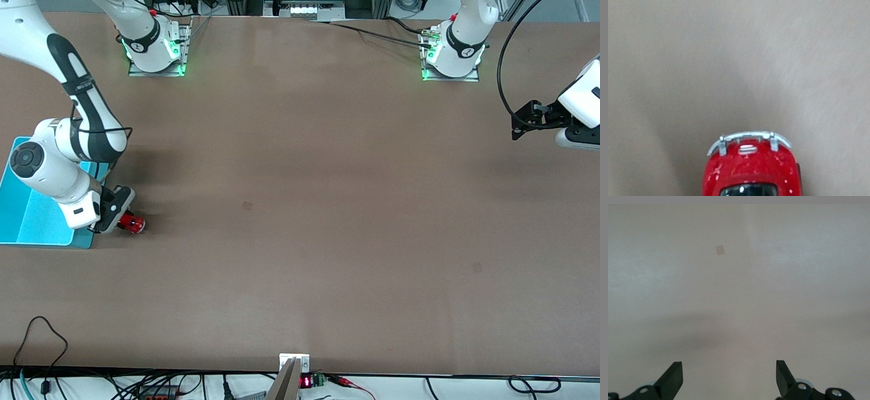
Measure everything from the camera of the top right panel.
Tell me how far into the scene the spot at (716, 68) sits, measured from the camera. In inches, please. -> 8.4 in
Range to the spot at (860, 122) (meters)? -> 0.207 m
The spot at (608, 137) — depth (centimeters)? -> 21.8 cm
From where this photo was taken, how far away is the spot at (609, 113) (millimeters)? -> 218 mm
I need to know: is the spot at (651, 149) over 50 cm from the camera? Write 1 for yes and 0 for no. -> 0
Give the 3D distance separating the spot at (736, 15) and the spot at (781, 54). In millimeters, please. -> 35 mm
